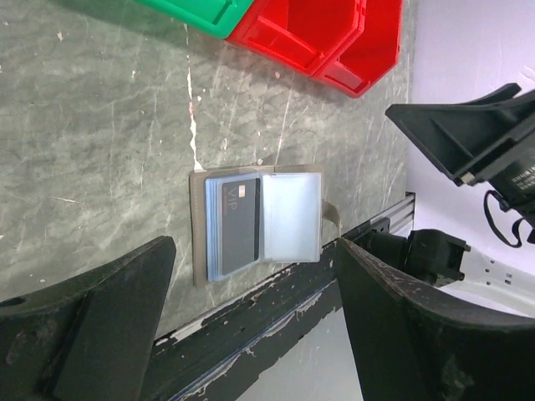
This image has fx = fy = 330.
| camera range to the green tray | 0.229 m |
| Distance (the dark VIP card seen at (240,195), the green tray seen at (216,17)) | 0.147 m |
| the dark VIP card depth estimate | 0.305 m |
